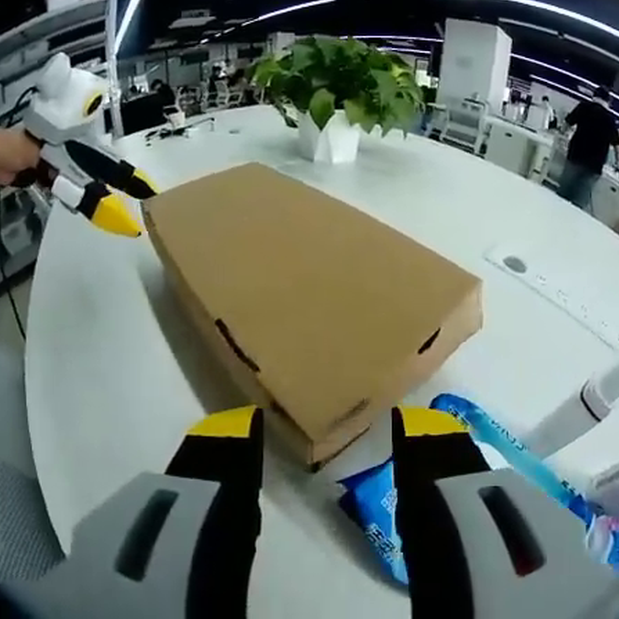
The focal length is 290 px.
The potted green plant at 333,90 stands 0.263 m high.
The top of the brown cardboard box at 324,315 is 0.098 m above the table.
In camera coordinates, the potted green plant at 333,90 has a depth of 0.469 m.
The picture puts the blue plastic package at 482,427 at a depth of 0.152 m.
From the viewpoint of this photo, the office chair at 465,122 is 2.493 m away.
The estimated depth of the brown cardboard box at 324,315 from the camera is 0.148 m.
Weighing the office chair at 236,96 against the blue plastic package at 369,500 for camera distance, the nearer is the blue plastic package.
